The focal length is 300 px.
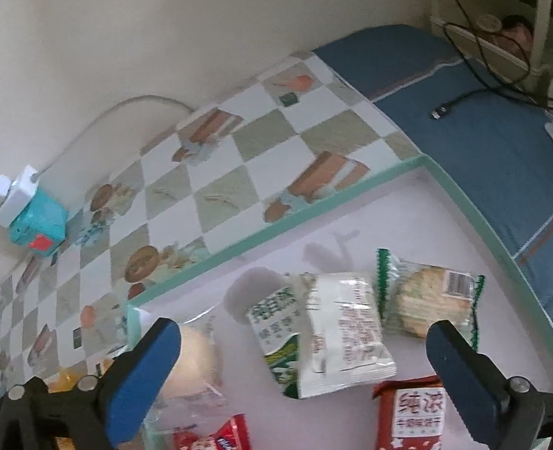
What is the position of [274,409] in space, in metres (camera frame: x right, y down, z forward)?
(-0.004, 0.133, 0.184)

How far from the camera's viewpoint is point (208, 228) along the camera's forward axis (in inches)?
11.37

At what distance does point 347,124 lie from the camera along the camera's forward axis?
29.3 cm

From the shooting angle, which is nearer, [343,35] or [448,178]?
[448,178]

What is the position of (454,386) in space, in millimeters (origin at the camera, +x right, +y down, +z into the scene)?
(55, 51, 71)

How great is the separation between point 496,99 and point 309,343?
33.4cm

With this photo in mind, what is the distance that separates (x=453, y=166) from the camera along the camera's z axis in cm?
23.2

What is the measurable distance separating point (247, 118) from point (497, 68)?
35.8 centimetres

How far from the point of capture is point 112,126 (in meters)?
0.374

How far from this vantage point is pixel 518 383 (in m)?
0.052

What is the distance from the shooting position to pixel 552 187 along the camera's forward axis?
0.184 metres

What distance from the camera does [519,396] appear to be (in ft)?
0.155

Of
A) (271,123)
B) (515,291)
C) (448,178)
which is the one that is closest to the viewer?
(515,291)

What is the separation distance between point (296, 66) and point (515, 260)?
35.4 cm

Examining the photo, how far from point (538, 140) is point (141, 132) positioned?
519mm

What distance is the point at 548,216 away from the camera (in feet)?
0.575

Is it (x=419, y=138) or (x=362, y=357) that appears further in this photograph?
(x=419, y=138)

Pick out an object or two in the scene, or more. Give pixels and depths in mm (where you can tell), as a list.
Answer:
- pale round bun (194, 359): 186 mm
- green cracker pack (430, 299): 166 mm
- black cable (466, 96)
- red milk-biscuit pack (408, 429): 129 mm
